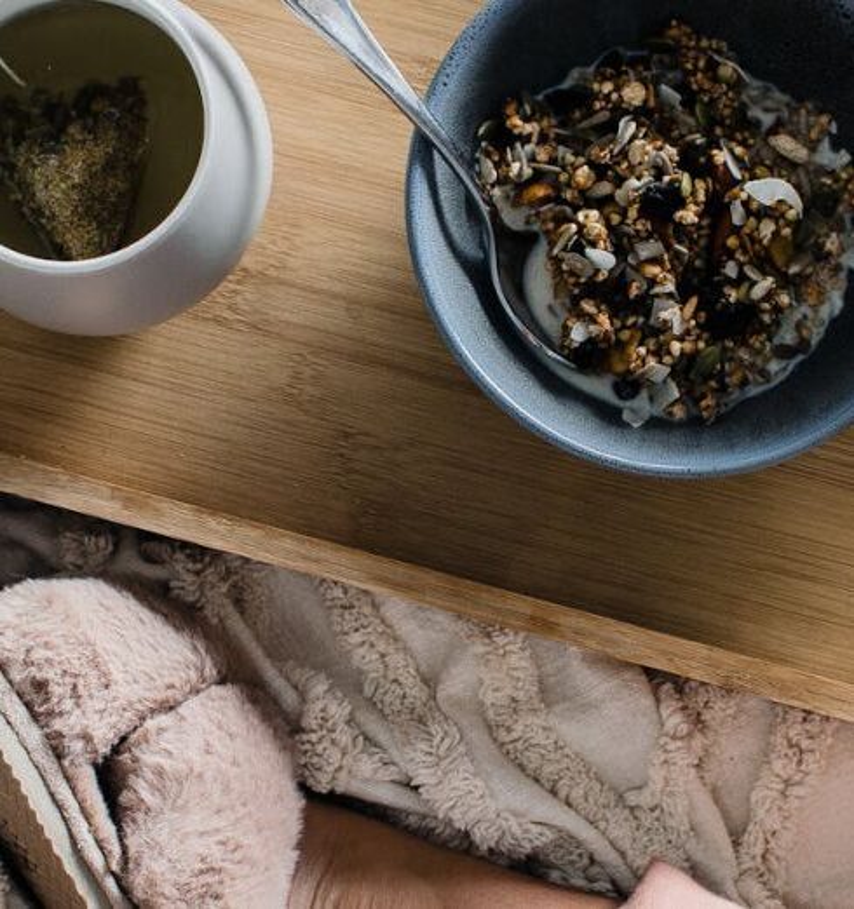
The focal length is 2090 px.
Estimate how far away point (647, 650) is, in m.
0.66
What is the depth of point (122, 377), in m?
0.68
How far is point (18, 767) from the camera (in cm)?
70.7
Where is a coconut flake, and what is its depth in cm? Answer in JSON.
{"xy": [774, 192], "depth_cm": 62.6}
